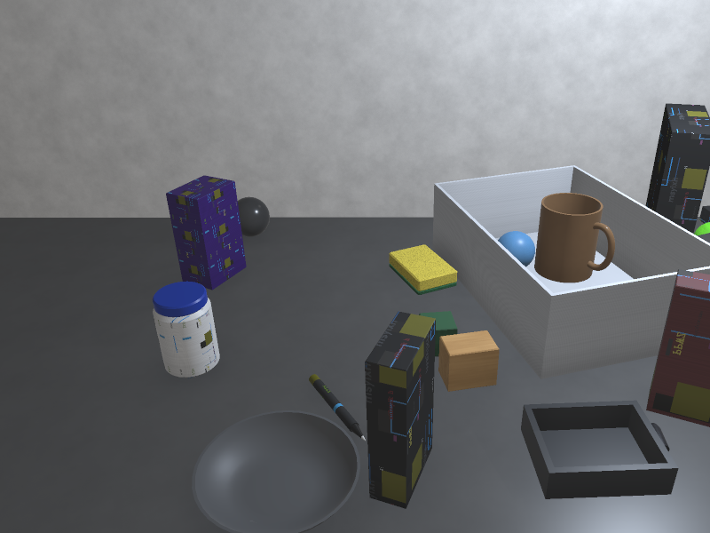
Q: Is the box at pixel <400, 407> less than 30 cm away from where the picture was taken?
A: no
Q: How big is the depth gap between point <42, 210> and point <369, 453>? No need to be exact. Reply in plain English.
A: 97 cm behind.
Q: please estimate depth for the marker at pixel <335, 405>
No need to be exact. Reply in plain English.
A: Approximately 73 cm.
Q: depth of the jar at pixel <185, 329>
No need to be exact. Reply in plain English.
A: 77 cm or so.
